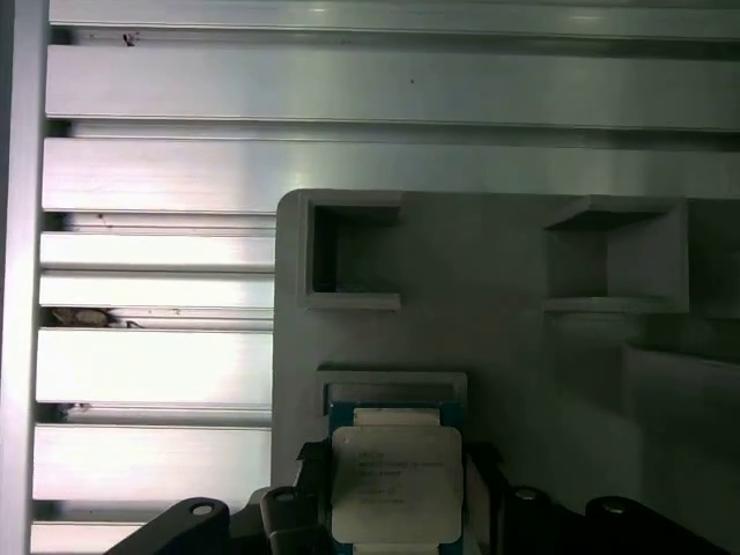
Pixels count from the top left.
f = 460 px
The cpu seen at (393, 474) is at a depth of 145 millimetres.
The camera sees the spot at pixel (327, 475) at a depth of 142 millimetres.
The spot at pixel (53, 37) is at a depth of 194 millimetres.
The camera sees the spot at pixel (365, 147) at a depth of 191 millimetres.
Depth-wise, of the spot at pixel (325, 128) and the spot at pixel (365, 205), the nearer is the spot at pixel (365, 205).
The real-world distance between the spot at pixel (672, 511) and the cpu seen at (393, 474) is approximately 125 millimetres.
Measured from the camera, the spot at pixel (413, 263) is 184 millimetres away.
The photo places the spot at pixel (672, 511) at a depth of 183 millimetres.
